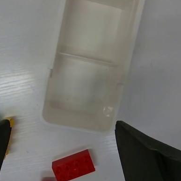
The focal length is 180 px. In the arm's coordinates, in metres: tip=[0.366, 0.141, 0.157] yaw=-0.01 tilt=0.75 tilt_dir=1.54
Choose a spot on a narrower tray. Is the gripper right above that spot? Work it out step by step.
Narrower tray: pixel (90, 79)
Going straight down, the gripper lands at: (63, 102)
Error right in the picture: about 0.043 m
Error up in the picture: about 0.035 m
Picture right, in the arm's axes = (cos(yaw), sin(yaw)) = (cos(-0.01), sin(-0.01)) = (1.000, -0.010)
Picture up, in the arm's axes = (-sin(yaw), cos(yaw)) = (0.010, 1.000)
Move = error right * picture right + error up * picture up = 0.043 * (1.000, -0.010) + 0.035 * (0.010, 1.000) = (0.043, 0.035) m
New position = tip + move = (0.366, 0.141) + (0.043, 0.035) = (0.409, 0.176) m
Distance to move = sqrt(0.043^2 + 0.035^2) = 0.055 m
Lined up (within 0.02 m)? 0.055 >= 0.02, so no
